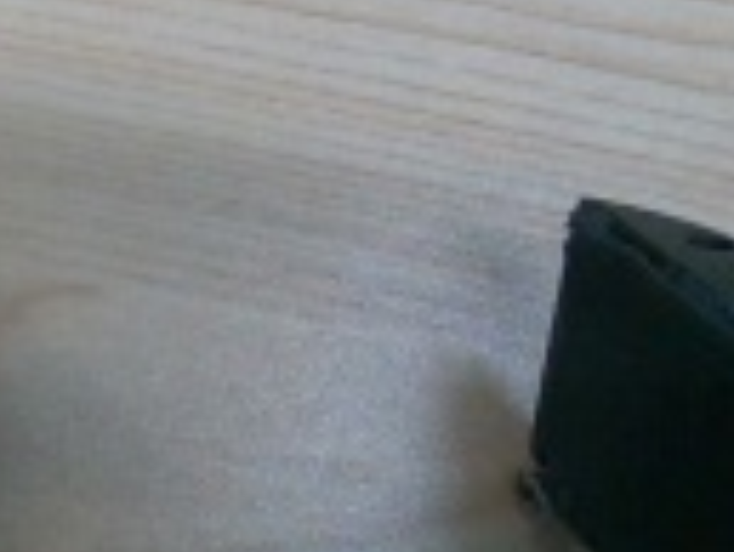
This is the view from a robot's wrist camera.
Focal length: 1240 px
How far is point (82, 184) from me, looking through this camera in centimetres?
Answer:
around 11.5 centimetres
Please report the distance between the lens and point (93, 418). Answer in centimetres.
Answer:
around 10.5 centimetres
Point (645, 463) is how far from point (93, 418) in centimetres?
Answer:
around 4.4 centimetres
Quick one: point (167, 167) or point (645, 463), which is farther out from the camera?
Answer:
point (167, 167)
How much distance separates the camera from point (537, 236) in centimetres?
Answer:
around 12.4 centimetres
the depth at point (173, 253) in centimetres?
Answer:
around 11.4 centimetres
